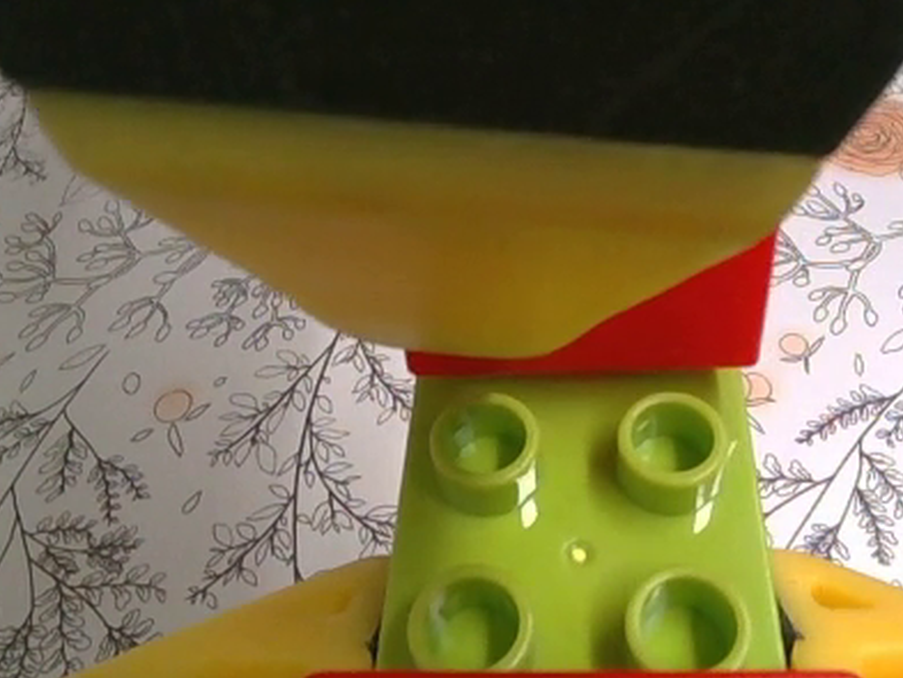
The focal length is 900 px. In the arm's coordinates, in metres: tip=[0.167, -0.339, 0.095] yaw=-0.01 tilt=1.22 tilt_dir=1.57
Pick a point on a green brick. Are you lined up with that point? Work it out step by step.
Green brick: at (582, 527)
Spot straight below the gripper: (578, 602)
Offset right in the picture: about 0.002 m
Offset up in the picture: about -0.004 m
Picture right, in the arm's axes = (cos(yaw), sin(yaw)) = (cos(-0.01), sin(-0.01)) = (1.000, -0.010)
Picture up, in the arm's axes = (-sin(yaw), cos(yaw)) = (0.010, 1.000)
Move = offset right * picture right + offset up * picture up = 0.002 * (1.000, -0.010) + (-0.004) * (0.010, 1.000) = (0.002, -0.004) m
Goal = tip + move = (0.167, -0.339) + (0.002, -0.004) = (0.169, -0.343) m
Length of the move = sqrt(0.002^2 + (-0.004)^2) = 0.004 m
Lined up (within 0.02 m)? 0.004 < 0.02, so yes
